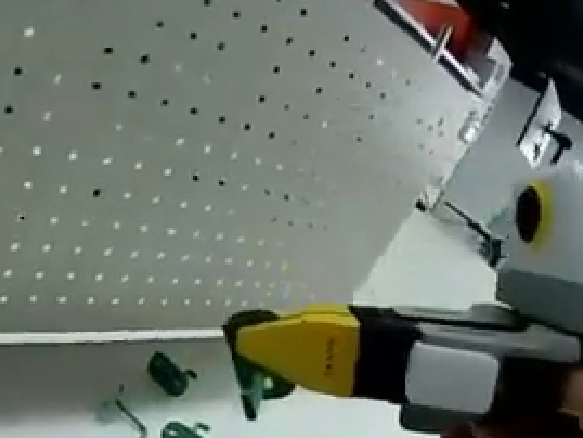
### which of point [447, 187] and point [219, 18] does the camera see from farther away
Point [447, 187] lies farther out.

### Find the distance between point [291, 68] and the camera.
Around 0.352 metres.

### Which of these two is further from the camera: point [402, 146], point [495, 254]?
Point [495, 254] is further away.

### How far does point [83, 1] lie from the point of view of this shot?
The depth is 0.233 metres.

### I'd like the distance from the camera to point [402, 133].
0.482 metres from the camera.

